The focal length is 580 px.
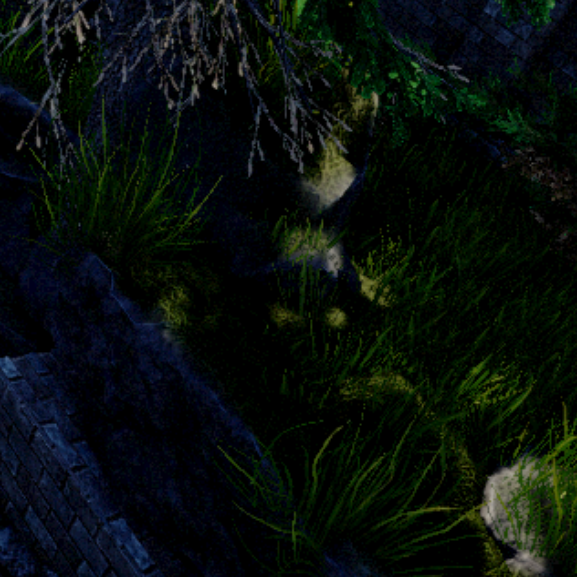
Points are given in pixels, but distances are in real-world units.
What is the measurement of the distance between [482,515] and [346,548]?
45.3 inches

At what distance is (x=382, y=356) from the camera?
4.03m

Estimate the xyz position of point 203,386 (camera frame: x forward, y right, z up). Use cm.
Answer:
(313, -46, -56)

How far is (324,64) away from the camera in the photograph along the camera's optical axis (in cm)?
522

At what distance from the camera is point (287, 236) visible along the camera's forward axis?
4.28m

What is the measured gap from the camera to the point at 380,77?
4.46 metres

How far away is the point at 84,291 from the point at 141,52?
4.77ft

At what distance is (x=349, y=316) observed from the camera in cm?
434

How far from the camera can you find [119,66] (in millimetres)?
4111

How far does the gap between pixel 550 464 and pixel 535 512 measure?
14.1 inches

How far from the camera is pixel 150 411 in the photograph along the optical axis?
3324mm

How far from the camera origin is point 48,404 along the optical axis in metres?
3.62

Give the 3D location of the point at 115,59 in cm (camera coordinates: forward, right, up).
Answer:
(369, -99, 126)

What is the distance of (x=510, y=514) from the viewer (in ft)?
10.0

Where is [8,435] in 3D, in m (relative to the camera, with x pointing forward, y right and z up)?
(3.66, -1.79, -0.97)
